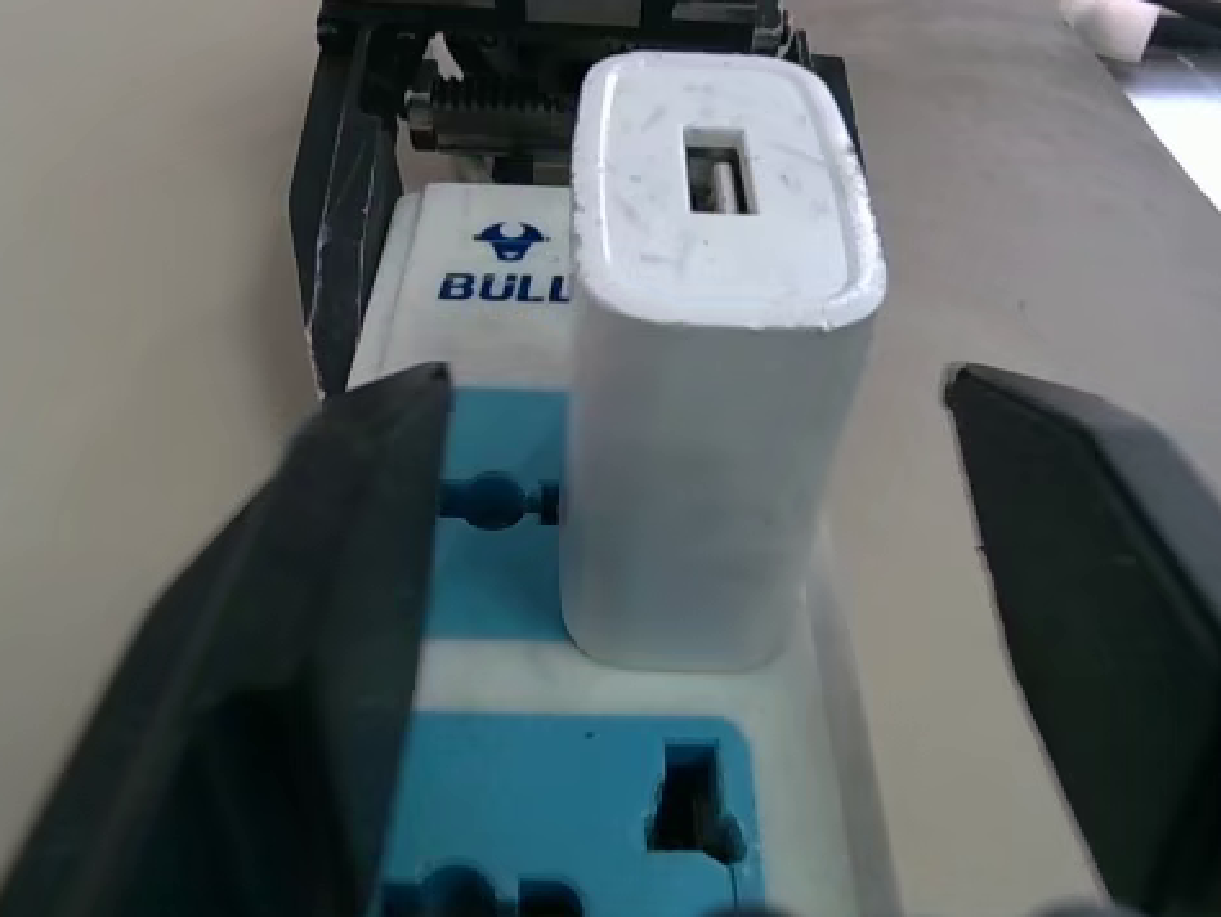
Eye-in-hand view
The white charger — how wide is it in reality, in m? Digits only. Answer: 0.024
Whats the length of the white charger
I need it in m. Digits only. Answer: 0.066
